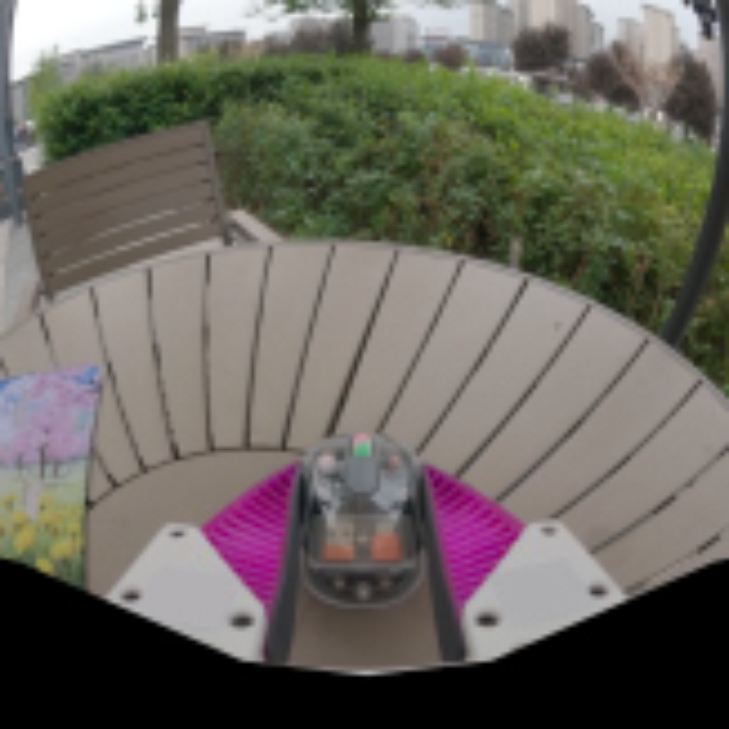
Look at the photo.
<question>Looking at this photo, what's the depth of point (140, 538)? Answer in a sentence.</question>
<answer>It's 0.18 m away.</answer>
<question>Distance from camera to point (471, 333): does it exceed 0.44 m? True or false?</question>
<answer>False.</answer>
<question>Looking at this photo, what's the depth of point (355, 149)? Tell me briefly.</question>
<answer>Somewhere near 2.10 m.</answer>
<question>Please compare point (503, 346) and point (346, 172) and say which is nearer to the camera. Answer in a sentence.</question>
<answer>I'd say point (503, 346).</answer>
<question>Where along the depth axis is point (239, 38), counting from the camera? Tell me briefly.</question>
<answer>Close to 3.64 m.</answer>
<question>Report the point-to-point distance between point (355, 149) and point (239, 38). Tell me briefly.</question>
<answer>Somewhere around 3.76 m.</answer>
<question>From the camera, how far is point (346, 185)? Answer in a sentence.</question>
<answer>The depth is 2.06 m.</answer>
